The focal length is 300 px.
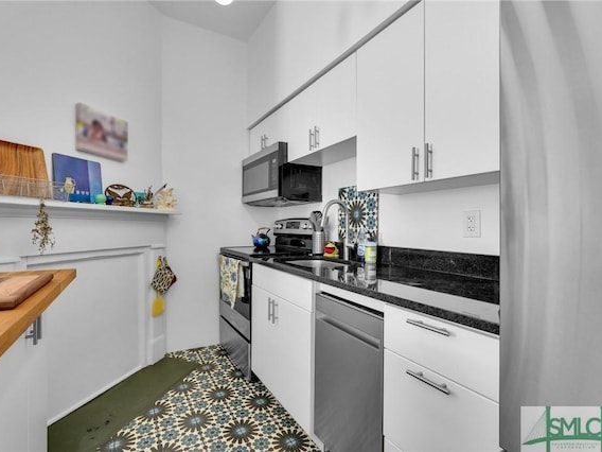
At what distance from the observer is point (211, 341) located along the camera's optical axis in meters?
2.86

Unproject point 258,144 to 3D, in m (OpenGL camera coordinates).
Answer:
(-0.42, 0.79, -2.87)

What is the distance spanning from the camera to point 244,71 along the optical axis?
3.06 metres

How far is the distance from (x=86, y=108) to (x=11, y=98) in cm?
44

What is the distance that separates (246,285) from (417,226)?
4.20ft

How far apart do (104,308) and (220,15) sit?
8.65 ft

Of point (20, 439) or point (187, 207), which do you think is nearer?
point (20, 439)

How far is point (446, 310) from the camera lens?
87cm

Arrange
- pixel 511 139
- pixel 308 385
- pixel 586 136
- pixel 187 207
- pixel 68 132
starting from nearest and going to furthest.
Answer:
1. pixel 586 136
2. pixel 511 139
3. pixel 308 385
4. pixel 68 132
5. pixel 187 207

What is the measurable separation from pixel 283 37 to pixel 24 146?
1906 mm

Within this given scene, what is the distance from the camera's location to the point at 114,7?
2.17 m

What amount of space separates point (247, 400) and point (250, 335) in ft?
1.35

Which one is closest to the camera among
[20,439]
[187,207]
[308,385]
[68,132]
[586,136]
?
[586,136]

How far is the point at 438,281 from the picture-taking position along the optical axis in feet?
4.22

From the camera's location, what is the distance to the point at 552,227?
1.77ft

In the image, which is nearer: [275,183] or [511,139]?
[511,139]

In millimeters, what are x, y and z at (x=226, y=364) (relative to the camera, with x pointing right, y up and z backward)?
(-635, -1170, -2481)

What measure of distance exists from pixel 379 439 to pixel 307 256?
1266 mm

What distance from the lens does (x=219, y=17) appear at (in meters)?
2.67

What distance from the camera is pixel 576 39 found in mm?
502

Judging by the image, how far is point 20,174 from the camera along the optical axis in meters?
1.56

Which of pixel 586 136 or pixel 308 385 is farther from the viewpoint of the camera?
pixel 308 385

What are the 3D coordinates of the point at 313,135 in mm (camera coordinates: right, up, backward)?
(79, 616, -2024)
